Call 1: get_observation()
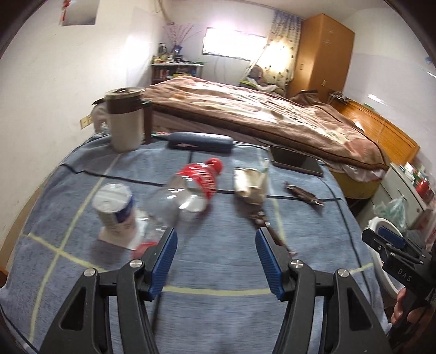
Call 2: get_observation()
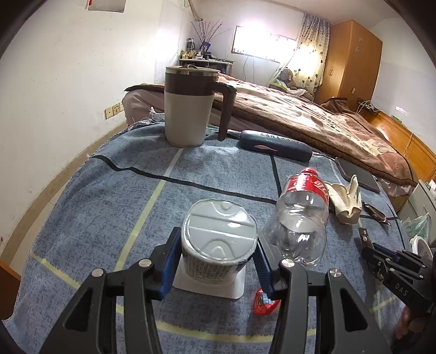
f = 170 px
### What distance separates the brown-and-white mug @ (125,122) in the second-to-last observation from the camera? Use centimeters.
28.1 cm, roughly.

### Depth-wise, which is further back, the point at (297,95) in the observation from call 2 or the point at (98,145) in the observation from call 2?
The point at (297,95) in the observation from call 2 is the more distant one.

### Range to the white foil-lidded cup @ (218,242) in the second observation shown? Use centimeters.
Depth: 9.1 cm.

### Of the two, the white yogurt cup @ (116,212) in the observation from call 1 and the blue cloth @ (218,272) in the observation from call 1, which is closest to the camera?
The white yogurt cup is in front.

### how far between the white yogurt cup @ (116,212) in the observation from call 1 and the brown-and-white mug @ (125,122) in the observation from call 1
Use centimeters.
They're about 21.6 cm apart.

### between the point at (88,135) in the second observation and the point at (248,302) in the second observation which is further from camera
the point at (88,135) in the second observation

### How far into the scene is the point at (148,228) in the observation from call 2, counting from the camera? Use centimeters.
It's 15.4 cm away.

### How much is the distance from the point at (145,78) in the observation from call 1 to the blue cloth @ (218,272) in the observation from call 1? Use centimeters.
That's roughly 250.2 cm.

